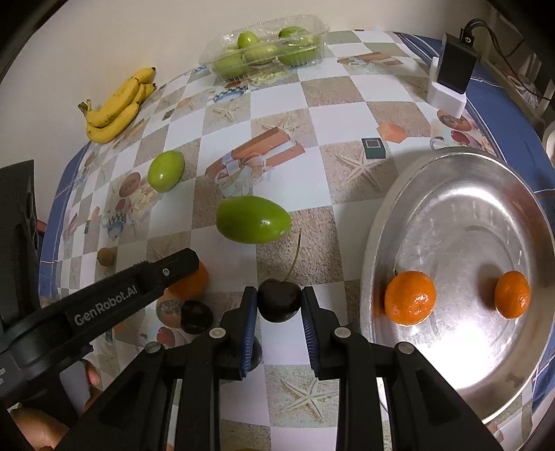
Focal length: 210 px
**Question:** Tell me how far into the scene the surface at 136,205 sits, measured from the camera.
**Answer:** Roughly 23 cm.

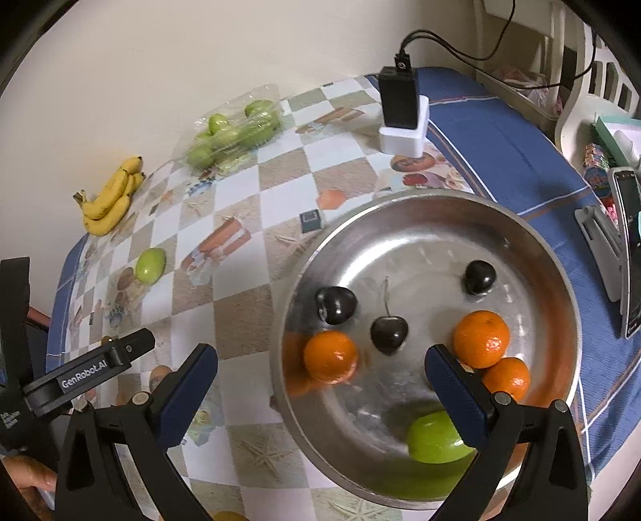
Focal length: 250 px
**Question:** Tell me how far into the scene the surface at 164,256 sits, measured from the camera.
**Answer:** Roughly 28 cm.

